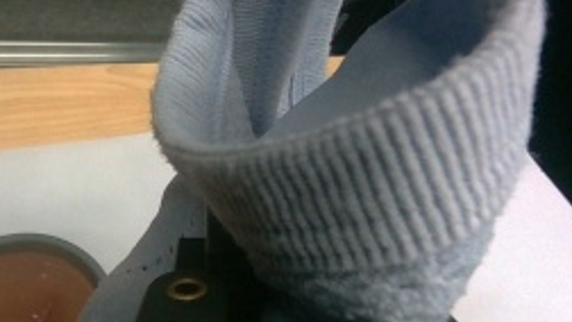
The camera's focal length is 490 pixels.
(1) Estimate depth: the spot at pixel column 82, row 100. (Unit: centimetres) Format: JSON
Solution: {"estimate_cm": 40.8}
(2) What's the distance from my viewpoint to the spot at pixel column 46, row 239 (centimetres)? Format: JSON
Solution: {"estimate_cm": 21.1}
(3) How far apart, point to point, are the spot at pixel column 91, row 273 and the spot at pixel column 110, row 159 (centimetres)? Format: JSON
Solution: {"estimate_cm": 16.0}
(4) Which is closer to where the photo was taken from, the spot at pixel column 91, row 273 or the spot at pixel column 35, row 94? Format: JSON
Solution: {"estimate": "spot at pixel column 91, row 273"}
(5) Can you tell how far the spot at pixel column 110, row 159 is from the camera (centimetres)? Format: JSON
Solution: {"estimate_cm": 36.0}
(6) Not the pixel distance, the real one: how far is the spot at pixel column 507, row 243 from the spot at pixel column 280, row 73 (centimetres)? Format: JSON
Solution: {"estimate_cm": 48.2}
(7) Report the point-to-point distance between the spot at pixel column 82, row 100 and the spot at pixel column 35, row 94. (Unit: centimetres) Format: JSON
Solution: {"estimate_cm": 3.9}
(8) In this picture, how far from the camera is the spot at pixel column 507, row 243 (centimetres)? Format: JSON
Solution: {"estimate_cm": 53.2}
